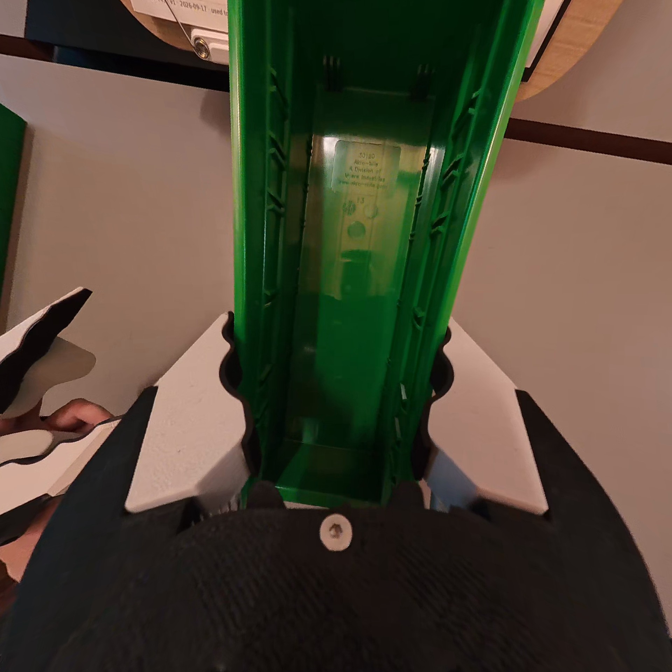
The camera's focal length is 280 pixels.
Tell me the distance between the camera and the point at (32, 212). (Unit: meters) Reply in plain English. The camera is 0.339 meters from the point at (32, 212).
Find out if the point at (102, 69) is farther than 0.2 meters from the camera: Yes.
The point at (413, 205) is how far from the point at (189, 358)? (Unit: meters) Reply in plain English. Best guess: 0.148 meters.
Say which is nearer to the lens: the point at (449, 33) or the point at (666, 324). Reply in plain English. Looks like the point at (449, 33).
